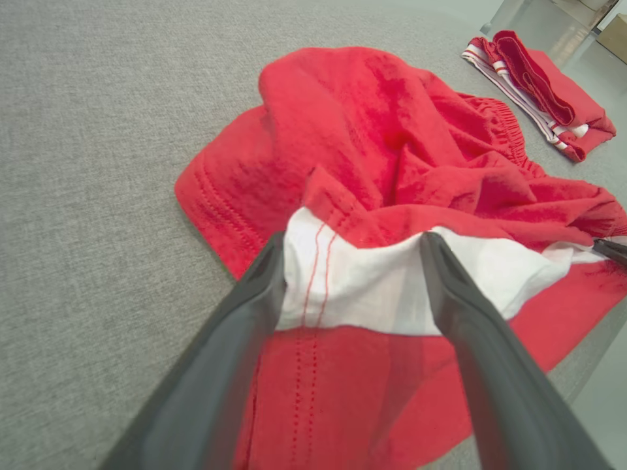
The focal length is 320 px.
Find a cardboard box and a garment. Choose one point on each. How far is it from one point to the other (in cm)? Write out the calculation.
Cardboard box: at (626, 38), depth ~ 281.9 cm
Garment: at (371, 152), depth ~ 18.9 cm
Difference in the image plane ~ 307.9 cm
Depth difference = 281.9 - 18.9 = 263.0 cm
Straight-line distance = sqrt(difference in the image plane**2 + depth difference**2) = sqrt(307.9**2 + 263.0**2) = 404.9 cm
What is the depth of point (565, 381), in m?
0.201
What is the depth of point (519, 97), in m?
0.363
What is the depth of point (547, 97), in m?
0.343
